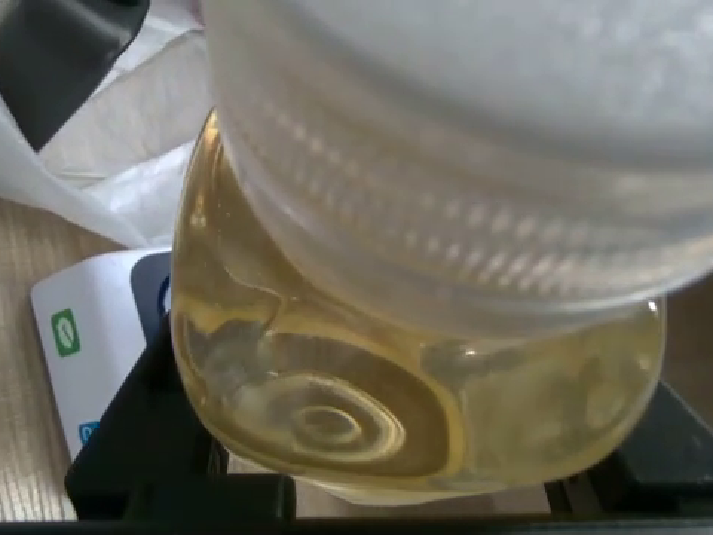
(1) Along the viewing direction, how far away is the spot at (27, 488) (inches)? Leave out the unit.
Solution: 7.2
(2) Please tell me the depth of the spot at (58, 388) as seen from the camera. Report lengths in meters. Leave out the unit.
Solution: 0.191
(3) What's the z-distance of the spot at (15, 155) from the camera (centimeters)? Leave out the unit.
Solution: 16.6
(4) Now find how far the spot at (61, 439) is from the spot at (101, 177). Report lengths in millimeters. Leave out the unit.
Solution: 123
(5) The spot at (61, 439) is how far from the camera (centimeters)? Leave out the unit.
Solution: 19.8
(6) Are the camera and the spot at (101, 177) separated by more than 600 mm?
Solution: nope
